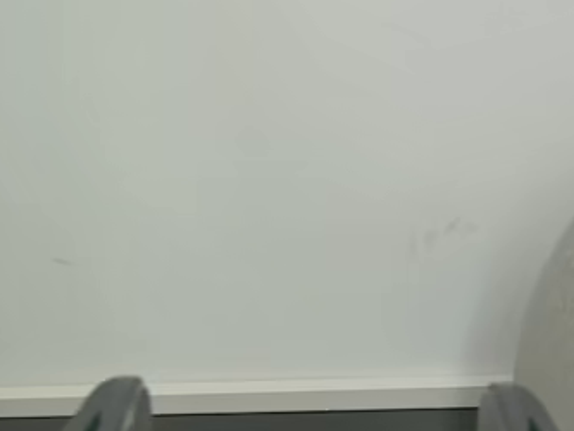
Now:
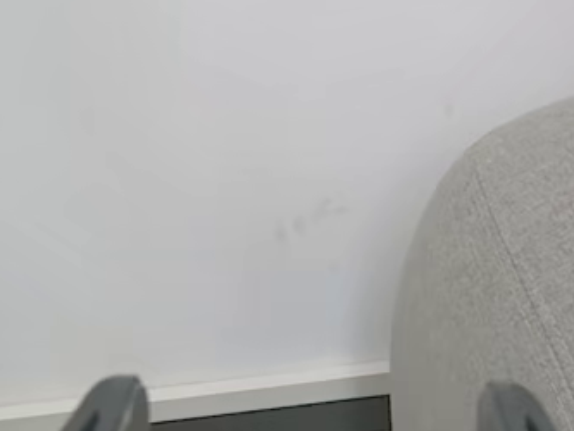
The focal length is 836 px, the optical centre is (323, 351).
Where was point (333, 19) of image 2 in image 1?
[487, 51]
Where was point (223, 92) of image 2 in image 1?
[377, 111]
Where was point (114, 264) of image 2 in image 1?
[256, 261]
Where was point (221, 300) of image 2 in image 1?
[349, 303]
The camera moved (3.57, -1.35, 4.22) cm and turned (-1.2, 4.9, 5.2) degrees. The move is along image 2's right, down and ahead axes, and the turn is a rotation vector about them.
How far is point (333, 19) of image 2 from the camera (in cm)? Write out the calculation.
Match in image 1: (487, 51)
Lens distortion: small
Corrected for the turn = (487, 51) rotated by (1.2, -4.9, -5.2) degrees = (387, 24)
Parallax in x = 387 − 333 = 54 px
Pixels from centre = 387 − 323 = 64 px
Depth = (focal length × move right − pixels from centre × move ahead) / parallax = (836 × 3.57 − 64 × 4.22) / 54 = (2984.52 − 270.08) / 54 = 2714.44 / 54 = 50.3 cm
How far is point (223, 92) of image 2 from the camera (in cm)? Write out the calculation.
Match in image 1: (377, 111)
Lens distortion: small
Corrected for the turn = (377, 111) rotated by (1.2, -4.9, -5.2) degrees = (283, 91)
Parallax in x = 283 − 223 = 60 px
Pixels from centre = 283 − 323 = -40 px
Depth = (focal length × move right − pixels from centre × move ahead) / parallax = (836 × 3.57 − (-40) × 4.22) / 60 = (2984.52 − (-168.8)) / 60 = 3153.32 / 60 = 52.6 cm
